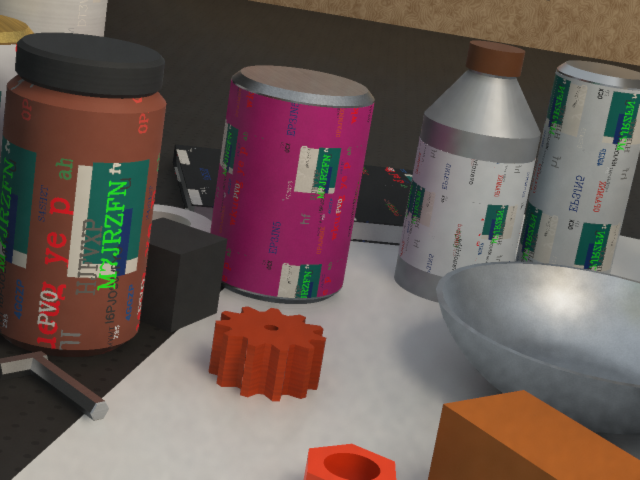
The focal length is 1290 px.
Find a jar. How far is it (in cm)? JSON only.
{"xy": [77, 191], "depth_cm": 52.8}
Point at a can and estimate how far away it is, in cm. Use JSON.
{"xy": [290, 181], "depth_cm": 63.5}
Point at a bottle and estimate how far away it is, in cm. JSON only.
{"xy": [469, 172], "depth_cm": 67.5}
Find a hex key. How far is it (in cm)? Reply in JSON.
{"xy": [54, 382], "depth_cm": 51.8}
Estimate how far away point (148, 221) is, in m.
0.56
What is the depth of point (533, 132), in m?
0.68
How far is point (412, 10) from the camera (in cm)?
176.0
